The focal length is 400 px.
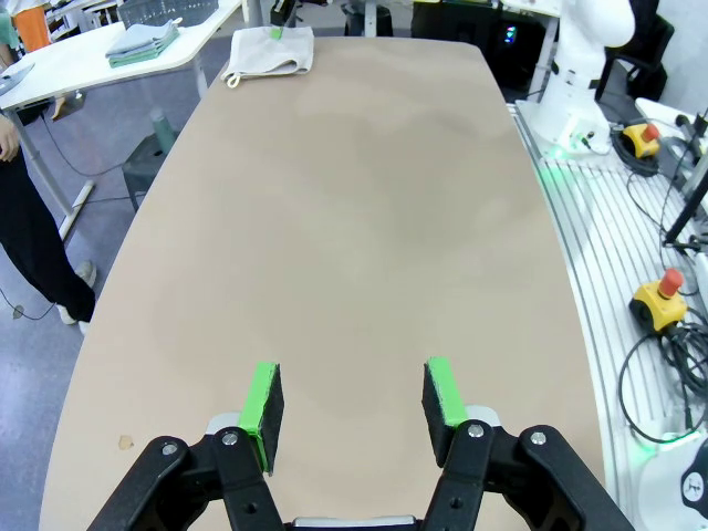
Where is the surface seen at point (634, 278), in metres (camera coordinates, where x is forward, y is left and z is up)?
(0.625, -0.529, -0.011)

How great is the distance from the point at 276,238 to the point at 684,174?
1.003 m

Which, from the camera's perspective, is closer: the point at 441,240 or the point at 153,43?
the point at 441,240

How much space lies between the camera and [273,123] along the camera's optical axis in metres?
0.649

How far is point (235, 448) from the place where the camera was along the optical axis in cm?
9.5

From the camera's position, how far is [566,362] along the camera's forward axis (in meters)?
0.392

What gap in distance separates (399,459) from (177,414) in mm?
227

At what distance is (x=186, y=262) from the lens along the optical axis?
48.0 cm

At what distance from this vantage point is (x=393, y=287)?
455 mm

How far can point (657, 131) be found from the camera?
0.758 metres

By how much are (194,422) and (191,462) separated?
0.312m

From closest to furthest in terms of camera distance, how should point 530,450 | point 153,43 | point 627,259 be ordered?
point 530,450 < point 627,259 < point 153,43

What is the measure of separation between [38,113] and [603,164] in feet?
13.028

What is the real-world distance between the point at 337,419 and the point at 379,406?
0.140 feet

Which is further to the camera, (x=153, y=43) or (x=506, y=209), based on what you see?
(x=153, y=43)

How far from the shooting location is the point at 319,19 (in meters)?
2.903

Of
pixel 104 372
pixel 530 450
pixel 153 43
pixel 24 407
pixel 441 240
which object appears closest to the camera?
pixel 530 450

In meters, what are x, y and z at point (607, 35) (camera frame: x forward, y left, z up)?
(0.560, -0.489, 0.453)

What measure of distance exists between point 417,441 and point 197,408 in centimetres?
22.1

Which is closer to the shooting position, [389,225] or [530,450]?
[530,450]

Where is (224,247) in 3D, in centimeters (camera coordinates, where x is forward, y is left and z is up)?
(49.3, 16.4, 3.2)

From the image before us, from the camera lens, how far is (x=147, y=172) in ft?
4.297

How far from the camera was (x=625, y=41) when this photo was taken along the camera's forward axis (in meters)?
0.542
